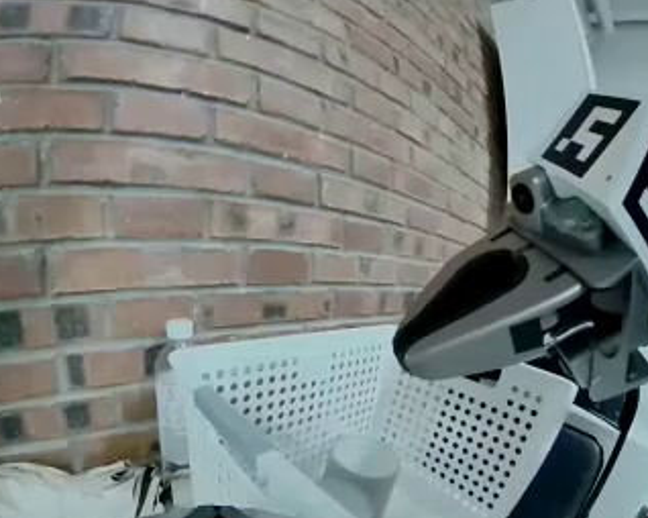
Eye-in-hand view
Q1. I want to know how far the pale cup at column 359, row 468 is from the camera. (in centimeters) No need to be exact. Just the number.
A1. 28

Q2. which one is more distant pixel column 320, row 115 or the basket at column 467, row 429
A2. pixel column 320, row 115

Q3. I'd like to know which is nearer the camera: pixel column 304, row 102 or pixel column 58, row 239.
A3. pixel column 58, row 239

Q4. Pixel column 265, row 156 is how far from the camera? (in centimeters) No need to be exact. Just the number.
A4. 43

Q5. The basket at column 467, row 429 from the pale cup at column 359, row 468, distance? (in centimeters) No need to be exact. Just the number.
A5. 17

